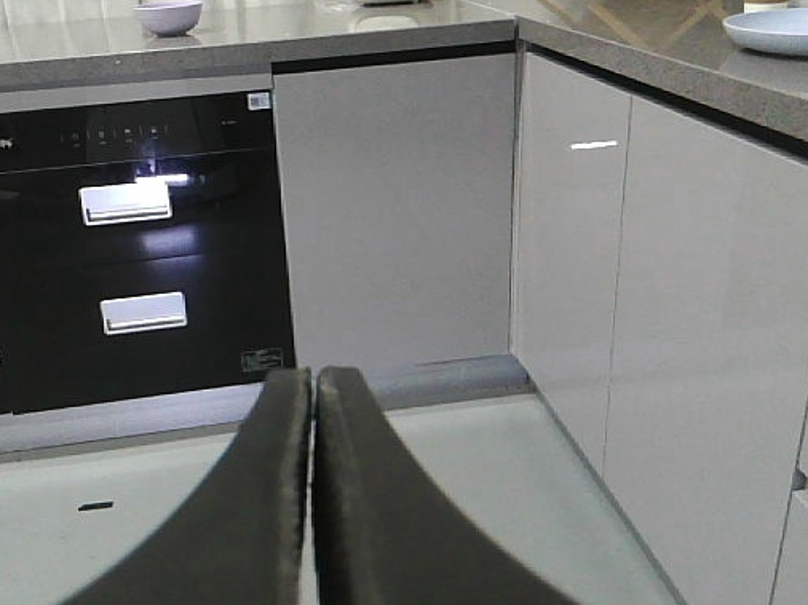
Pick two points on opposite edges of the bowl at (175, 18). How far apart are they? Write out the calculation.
Physical size ≈ 11.4 cm
Opposite edges: (138, 18), (198, 18)
Size in the image = 198 - 138 = 60 px
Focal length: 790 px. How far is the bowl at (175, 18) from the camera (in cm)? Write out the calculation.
Depth = focal length × physical size / size in the image = 790 × 11.4 / 60 = 150.1 cm
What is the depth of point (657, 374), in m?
1.069
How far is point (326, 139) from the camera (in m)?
1.493
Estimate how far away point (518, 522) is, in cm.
137.4
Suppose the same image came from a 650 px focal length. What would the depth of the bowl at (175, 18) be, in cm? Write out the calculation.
Depth = focal length × physical size / size in the image = 650 × 11.4 / 60 = 123.5 cm
